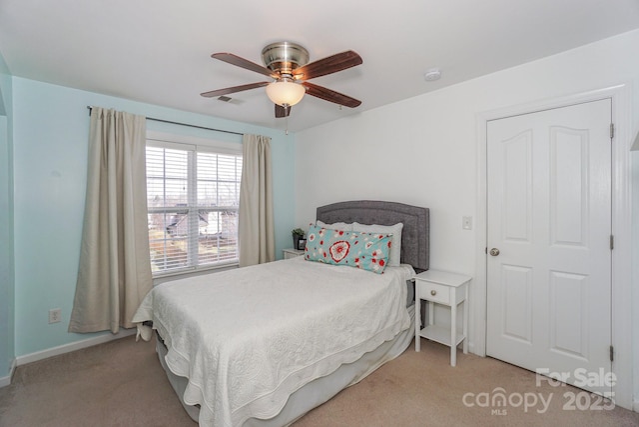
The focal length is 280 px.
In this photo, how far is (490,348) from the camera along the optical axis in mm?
2477

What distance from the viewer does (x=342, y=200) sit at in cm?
372

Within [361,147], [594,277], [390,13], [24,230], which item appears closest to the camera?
[390,13]

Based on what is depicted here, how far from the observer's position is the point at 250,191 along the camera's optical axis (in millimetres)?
3820

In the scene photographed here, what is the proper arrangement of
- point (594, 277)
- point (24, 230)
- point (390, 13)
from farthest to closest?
point (24, 230) → point (594, 277) → point (390, 13)

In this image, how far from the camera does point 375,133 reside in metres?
3.29

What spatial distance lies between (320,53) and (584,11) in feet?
5.14

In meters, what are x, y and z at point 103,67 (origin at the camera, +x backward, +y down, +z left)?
(-2.28, -1.17, 1.73)

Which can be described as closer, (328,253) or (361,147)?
(328,253)

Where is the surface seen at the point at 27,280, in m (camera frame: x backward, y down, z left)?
(-2.50, 0.59, 2.56)

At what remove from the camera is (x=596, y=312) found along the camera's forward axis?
78.1 inches

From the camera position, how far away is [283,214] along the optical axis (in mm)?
4324

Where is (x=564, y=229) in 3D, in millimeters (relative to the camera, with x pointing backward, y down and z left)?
(-2115, 119, -1820)

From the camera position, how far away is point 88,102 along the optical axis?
2.75 metres

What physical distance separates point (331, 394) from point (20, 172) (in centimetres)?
313

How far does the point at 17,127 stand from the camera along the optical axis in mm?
2430

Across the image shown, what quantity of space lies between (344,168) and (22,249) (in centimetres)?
327

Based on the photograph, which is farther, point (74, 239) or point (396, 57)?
point (74, 239)

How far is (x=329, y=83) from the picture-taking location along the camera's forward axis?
2529 mm

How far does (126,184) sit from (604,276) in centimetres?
406

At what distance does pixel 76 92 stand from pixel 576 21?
13.0ft

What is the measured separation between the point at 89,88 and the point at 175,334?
2.46m
